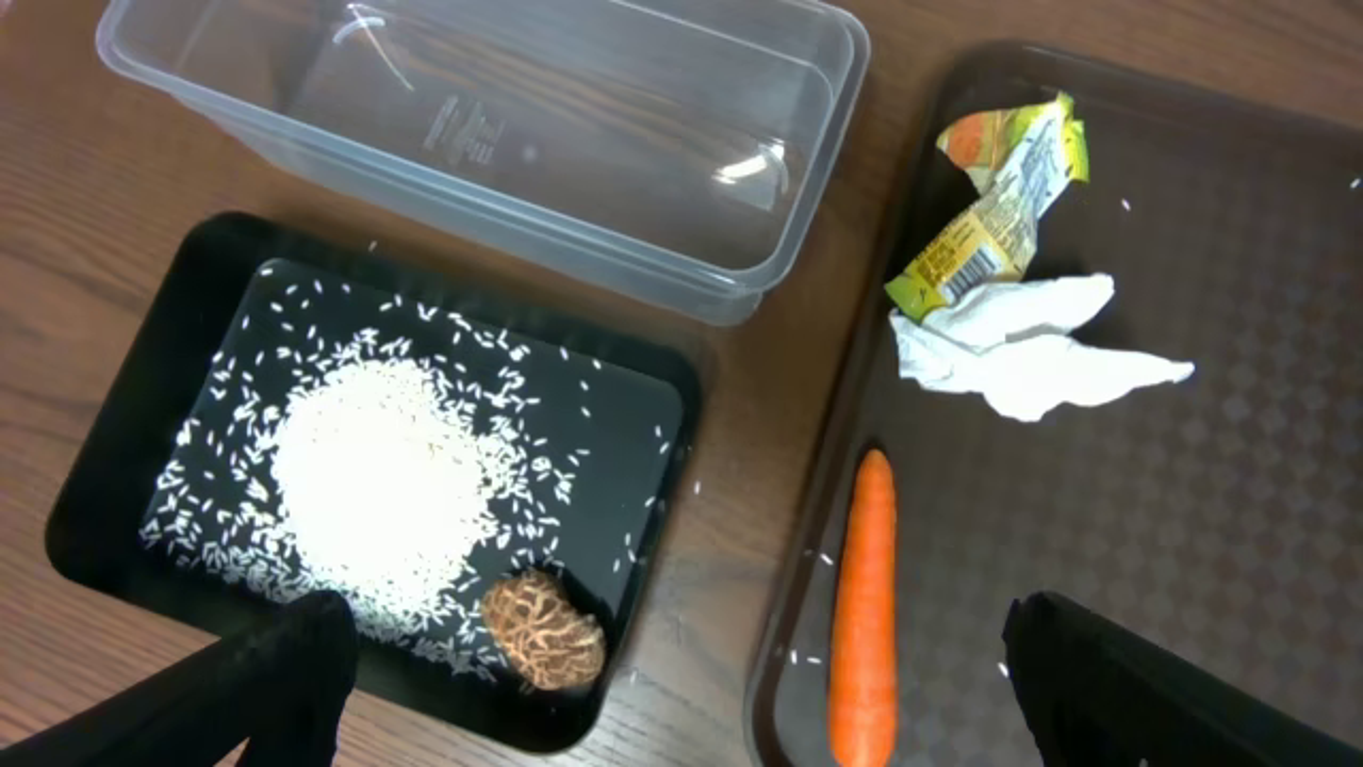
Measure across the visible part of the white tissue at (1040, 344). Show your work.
Actual size ≈ 5.9 cm
Edges: (1025, 285), (1056, 404)
Apparent size = √((1056 − 1025)² + (404 − 285)²) = 123 px
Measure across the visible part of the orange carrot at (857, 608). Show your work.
Actual size ≈ 2.6 cm
Edges: (835, 608), (893, 608)
Apparent size = 893 − 835 = 58 px
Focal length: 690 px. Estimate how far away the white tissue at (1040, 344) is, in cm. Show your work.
Depth = focal length × actual size / apparent size = 690 × 5.9 / 123 = 33.1 cm
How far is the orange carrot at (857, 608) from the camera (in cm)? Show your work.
Depth = focal length × actual size / apparent size = 690 × 2.6 / 58 = 30.9 cm
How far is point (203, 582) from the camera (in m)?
0.345
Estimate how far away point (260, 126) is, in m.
0.298
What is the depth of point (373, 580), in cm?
34.3
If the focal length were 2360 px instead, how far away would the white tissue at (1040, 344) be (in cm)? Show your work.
Depth = focal length × actual size / apparent size = 2360 × 5.9 / 123 = 113.2 cm
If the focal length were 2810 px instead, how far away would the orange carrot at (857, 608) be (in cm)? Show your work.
Depth = focal length × actual size / apparent size = 2810 × 2.6 / 58 = 126.0 cm
